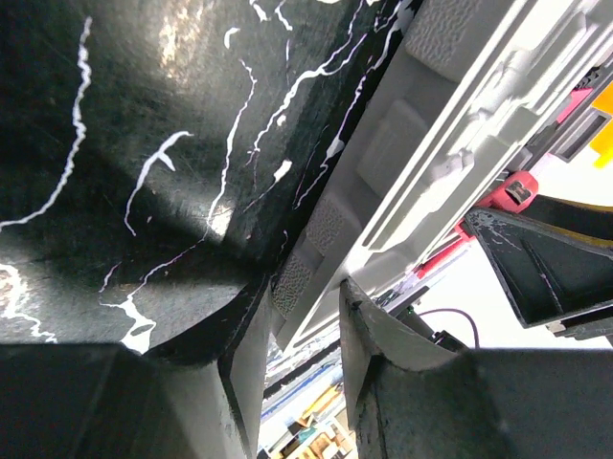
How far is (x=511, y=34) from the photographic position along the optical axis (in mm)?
76

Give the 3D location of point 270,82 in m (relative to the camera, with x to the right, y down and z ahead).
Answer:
(-0.008, -0.032, 0.079)

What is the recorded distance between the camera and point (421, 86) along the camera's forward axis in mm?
89

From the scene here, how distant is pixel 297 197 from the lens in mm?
123

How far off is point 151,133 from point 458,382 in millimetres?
63

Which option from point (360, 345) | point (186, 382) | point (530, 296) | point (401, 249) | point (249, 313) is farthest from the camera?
point (530, 296)

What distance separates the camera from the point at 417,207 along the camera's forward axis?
0.127m

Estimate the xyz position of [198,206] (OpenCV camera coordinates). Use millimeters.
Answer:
(-27, -7, 92)

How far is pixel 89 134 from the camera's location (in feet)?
0.197

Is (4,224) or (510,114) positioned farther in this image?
(510,114)

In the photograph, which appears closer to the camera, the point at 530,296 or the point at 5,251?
the point at 5,251

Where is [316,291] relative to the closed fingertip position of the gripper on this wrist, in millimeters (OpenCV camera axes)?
(5, 1, -18)

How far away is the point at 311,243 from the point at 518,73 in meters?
0.091

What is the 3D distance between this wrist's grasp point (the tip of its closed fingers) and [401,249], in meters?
0.067

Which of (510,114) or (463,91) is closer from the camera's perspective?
(463,91)

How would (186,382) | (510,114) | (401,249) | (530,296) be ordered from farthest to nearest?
(530,296) > (401,249) > (510,114) > (186,382)

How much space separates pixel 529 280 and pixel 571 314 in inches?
1.13

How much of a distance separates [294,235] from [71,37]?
10.1 cm

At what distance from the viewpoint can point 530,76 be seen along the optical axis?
0.418 ft

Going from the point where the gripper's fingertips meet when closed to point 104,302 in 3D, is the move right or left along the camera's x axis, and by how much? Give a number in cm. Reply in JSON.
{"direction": "left", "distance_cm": 4.9}

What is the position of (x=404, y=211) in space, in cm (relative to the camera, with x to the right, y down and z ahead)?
(3.2, -0.7, 12.5)

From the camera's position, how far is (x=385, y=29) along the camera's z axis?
9.2 cm

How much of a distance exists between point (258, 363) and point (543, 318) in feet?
0.656

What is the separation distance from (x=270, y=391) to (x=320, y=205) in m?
0.311

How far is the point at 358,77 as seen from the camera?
9.8 cm

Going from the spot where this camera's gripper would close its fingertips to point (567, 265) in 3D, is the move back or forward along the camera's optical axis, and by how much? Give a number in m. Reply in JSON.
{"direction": "forward", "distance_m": 0.065}

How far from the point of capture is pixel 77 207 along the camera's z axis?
0.224 feet
